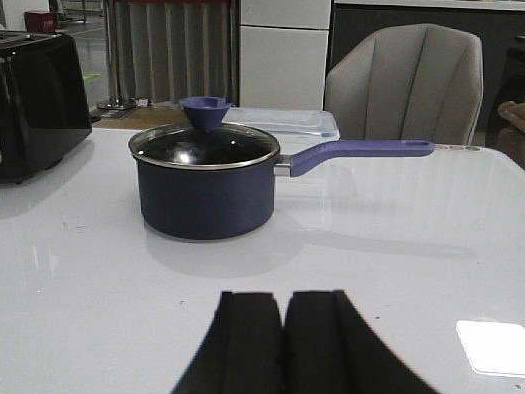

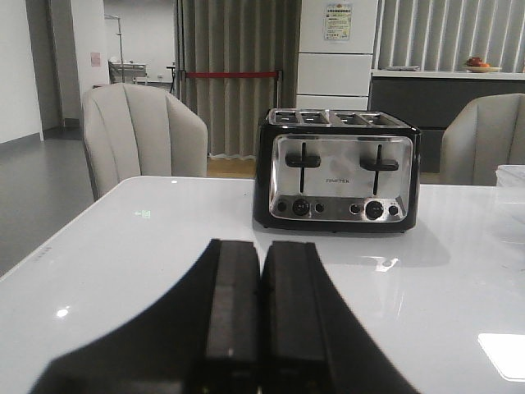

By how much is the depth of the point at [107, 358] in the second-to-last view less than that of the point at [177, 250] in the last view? 21.1 cm.
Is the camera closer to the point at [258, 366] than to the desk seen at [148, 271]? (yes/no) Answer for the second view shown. Yes.
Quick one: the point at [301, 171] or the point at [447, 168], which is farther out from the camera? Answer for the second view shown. The point at [447, 168].
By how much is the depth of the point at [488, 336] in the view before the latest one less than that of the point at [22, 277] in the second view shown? 9.5 cm.
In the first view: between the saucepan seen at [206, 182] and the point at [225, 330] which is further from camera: The saucepan seen at [206, 182].
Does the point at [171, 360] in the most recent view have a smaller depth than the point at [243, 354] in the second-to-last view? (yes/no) Yes.
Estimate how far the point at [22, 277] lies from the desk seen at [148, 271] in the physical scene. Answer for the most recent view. Around 15.2 cm.
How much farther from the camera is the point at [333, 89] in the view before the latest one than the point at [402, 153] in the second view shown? 97.0 cm.
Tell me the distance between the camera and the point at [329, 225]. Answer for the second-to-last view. Around 59.4 cm.
